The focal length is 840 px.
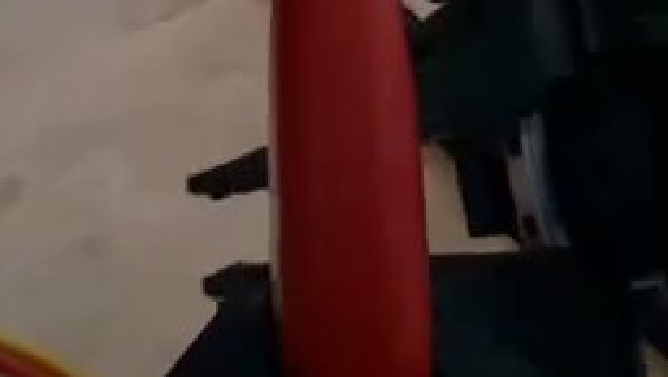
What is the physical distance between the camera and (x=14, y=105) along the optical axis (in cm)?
34.6

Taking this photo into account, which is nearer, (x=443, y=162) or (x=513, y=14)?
(x=513, y=14)

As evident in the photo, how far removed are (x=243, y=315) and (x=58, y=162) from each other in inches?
10.69

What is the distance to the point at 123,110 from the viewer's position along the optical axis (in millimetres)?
383

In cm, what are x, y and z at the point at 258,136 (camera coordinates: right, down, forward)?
(-4.0, -2.7, 43.1)

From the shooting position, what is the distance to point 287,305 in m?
0.078

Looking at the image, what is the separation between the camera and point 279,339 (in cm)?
8.2

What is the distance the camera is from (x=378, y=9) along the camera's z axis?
0.269 ft

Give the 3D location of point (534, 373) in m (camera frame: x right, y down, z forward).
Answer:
(0.018, 0.017, 0.081)

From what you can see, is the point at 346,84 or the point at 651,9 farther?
the point at 651,9

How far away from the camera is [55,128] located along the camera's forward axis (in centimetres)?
35.2

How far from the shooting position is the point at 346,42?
8.1 centimetres

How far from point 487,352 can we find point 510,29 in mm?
111

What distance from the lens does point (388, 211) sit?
0.256ft

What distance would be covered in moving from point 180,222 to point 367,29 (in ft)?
0.954

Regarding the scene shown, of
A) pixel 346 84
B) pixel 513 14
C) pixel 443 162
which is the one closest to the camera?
pixel 346 84

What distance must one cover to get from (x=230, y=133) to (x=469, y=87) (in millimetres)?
250

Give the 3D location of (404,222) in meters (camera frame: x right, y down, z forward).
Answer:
(0.006, 0.003, 0.078)

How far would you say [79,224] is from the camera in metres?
0.329

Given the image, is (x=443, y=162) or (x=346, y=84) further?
(x=443, y=162)

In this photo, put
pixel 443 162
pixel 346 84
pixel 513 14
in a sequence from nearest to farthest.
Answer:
1. pixel 346 84
2. pixel 513 14
3. pixel 443 162

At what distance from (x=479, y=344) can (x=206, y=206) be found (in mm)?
300
